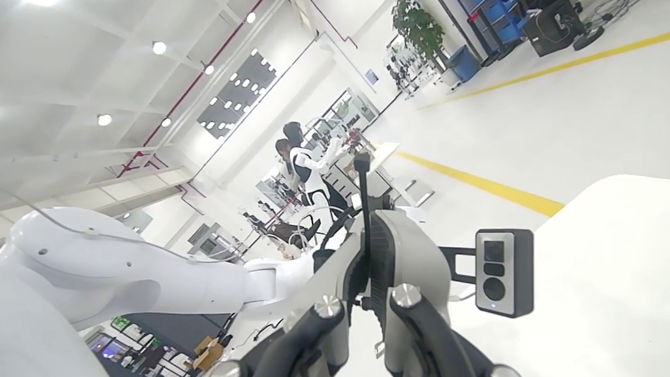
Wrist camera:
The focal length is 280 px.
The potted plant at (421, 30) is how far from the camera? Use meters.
4.72

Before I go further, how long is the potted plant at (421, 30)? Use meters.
1.18

